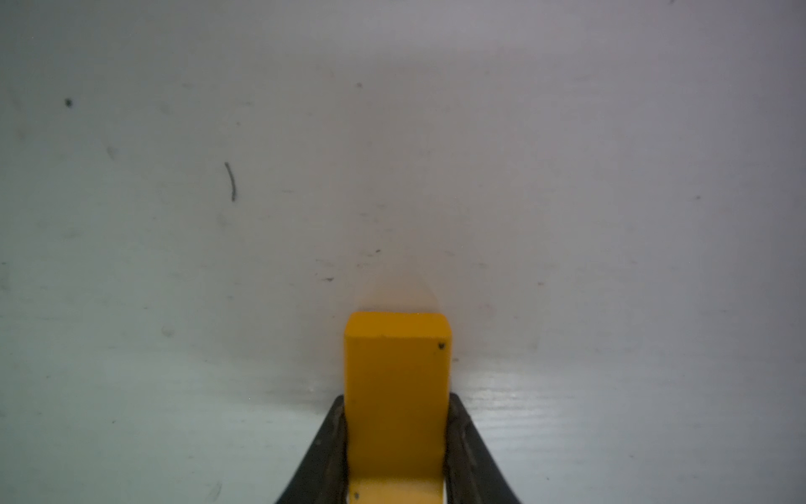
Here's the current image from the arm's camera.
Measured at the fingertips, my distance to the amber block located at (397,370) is 0.03 m.
